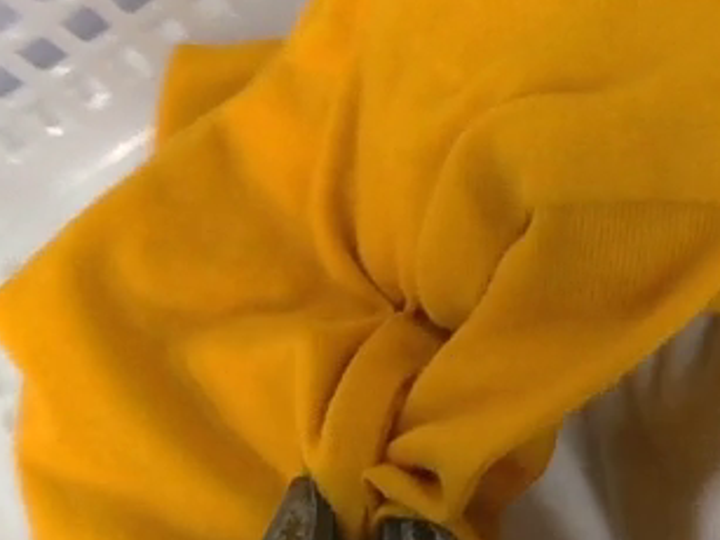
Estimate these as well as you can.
Q: So how far away from us is the orange t-shirt seen at column 526, row 144 in this picture? (Unit: centimetres)
Don't guess: give 'skip' if it isn't shown.
A: 11.8 cm.
